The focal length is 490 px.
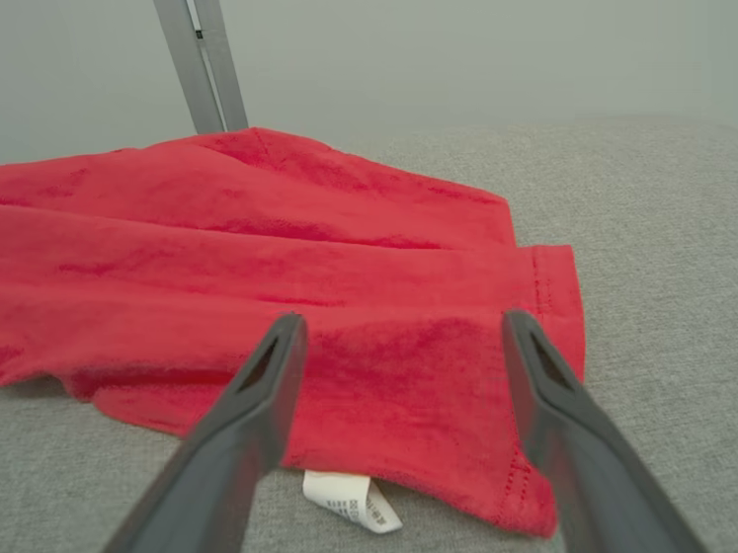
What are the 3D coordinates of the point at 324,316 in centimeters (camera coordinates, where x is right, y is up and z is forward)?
(-1.8, -1.6, 20.0)

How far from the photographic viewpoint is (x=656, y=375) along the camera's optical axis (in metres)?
0.194

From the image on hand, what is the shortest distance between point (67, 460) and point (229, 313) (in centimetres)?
8.0

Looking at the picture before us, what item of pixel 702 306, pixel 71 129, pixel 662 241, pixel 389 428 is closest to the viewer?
pixel 389 428

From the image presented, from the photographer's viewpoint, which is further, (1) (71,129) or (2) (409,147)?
(1) (71,129)

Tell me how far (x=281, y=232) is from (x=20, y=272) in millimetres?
125

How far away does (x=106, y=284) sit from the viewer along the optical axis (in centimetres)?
23.2

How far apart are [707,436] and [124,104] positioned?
75.0 cm

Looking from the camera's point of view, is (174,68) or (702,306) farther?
(174,68)

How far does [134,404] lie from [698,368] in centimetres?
22.9

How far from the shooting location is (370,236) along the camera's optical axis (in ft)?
0.830

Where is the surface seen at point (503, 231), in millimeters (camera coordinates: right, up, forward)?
(72, 24, 259)

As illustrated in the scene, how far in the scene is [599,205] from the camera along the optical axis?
0.294 meters

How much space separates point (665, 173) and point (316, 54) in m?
0.486

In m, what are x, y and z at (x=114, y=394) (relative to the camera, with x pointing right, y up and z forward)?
(-0.102, -0.048, 0.198)

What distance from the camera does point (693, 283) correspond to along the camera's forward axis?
0.771 feet

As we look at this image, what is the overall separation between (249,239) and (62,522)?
137mm

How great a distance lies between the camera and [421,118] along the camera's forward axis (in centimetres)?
71.6

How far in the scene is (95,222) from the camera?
9.73 inches

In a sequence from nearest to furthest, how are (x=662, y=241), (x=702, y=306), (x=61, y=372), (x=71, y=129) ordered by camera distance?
(x=61, y=372) < (x=702, y=306) < (x=662, y=241) < (x=71, y=129)

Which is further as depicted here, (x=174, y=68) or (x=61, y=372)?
(x=174, y=68)

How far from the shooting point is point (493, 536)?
15.3cm

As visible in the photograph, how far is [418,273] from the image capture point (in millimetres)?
222
